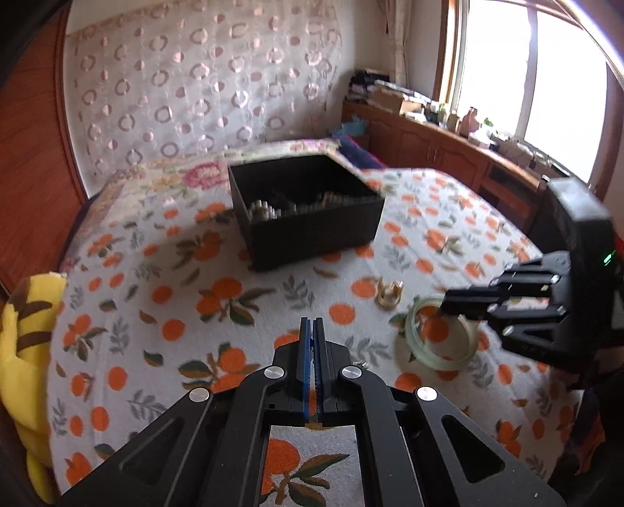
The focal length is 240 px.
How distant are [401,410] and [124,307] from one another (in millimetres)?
228

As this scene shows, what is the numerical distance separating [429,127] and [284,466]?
1.71 meters

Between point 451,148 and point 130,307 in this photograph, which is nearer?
point 130,307

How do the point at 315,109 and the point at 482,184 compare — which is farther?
the point at 315,109

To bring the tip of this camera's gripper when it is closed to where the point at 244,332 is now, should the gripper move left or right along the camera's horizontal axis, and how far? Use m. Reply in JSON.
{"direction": "left", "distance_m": 0.050}

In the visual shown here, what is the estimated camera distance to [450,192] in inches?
14.74

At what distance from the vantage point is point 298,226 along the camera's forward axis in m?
0.19

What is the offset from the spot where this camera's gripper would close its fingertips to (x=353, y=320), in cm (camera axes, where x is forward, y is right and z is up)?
(5.1, 3.2, -0.8)

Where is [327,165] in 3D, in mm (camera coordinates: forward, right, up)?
(284, 20, 126)

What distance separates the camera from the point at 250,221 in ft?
0.56

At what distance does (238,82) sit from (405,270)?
6.614ft

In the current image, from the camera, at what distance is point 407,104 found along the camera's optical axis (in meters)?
1.36

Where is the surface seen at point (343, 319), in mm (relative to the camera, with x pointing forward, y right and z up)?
(182, 25, -42)

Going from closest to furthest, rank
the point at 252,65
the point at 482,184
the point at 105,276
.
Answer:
the point at 105,276, the point at 482,184, the point at 252,65

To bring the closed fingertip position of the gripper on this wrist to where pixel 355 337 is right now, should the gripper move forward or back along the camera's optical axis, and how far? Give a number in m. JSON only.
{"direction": "forward", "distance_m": 0.041}

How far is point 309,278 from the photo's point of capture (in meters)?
0.21

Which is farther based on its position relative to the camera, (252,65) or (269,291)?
(252,65)

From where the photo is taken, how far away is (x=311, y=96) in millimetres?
1737

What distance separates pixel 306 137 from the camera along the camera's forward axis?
2.00 m

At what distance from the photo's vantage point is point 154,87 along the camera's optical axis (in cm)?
114.1

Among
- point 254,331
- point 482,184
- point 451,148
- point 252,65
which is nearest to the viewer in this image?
point 254,331

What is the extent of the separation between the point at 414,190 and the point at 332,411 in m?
0.37

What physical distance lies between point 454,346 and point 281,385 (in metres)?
0.16

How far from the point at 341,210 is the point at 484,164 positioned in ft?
4.32

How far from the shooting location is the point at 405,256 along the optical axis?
9.40 inches

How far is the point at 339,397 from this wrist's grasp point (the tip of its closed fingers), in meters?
0.06

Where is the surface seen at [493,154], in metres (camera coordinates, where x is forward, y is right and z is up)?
(0.992, 1.062, 0.650)
